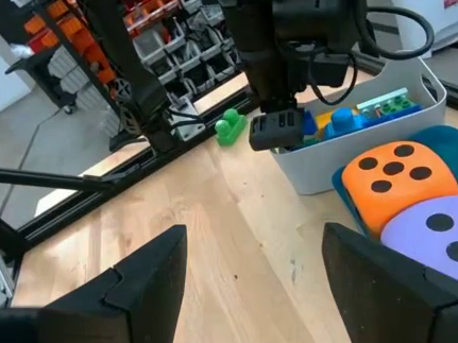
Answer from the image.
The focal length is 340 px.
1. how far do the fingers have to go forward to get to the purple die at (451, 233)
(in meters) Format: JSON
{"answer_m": 0.117}
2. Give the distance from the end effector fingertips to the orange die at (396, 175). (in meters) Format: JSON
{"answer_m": 0.237}
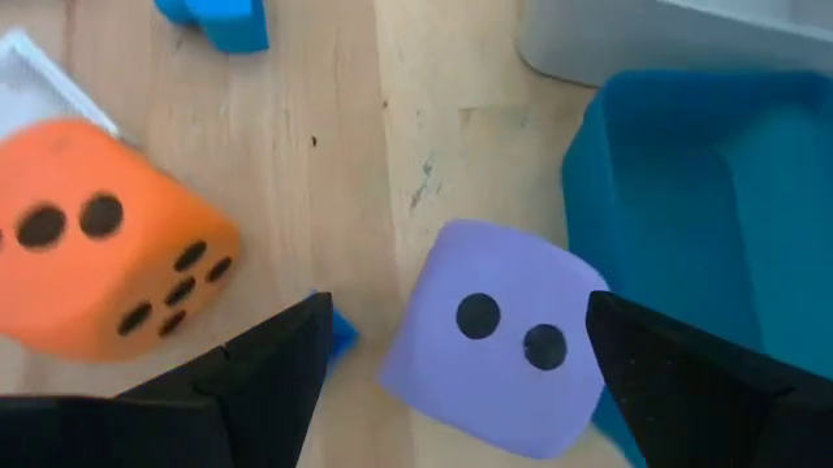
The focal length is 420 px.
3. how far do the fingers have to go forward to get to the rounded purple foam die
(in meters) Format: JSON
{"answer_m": 0.028}
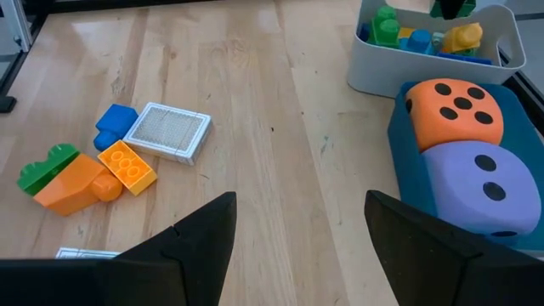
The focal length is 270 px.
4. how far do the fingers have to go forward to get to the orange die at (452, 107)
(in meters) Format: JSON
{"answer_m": 0.171}
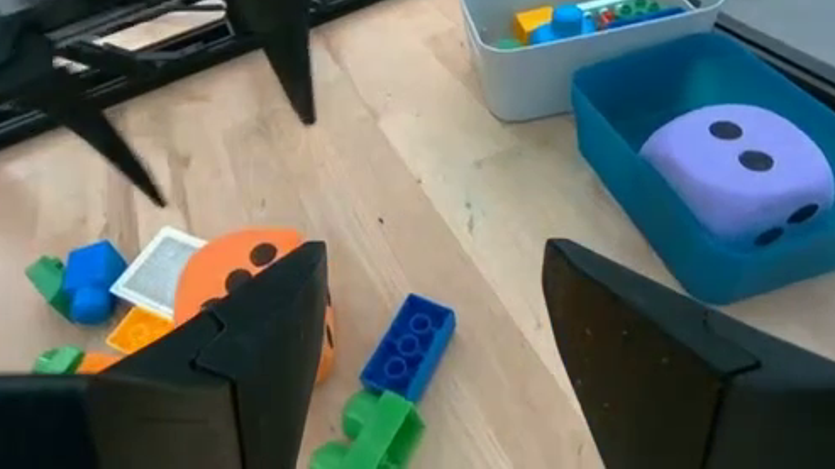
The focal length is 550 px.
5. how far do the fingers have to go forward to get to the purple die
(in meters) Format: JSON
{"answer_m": 0.189}
